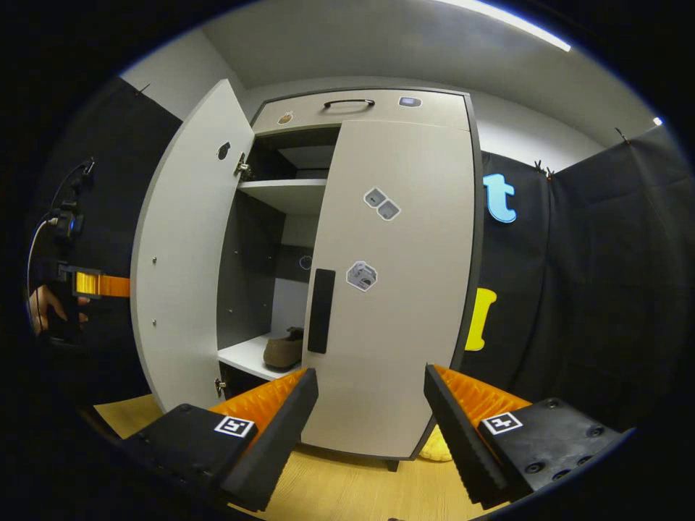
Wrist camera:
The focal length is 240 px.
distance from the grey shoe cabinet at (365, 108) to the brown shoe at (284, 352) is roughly 0.623 meters
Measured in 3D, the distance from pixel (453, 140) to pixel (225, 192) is 0.493 meters.
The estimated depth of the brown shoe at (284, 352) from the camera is 0.447 meters.
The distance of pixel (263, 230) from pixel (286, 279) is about 0.198 meters.
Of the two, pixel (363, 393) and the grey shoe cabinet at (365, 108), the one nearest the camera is pixel (363, 393).
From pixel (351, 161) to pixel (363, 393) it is 0.467 meters.
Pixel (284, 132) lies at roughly 0.485 meters from the camera.
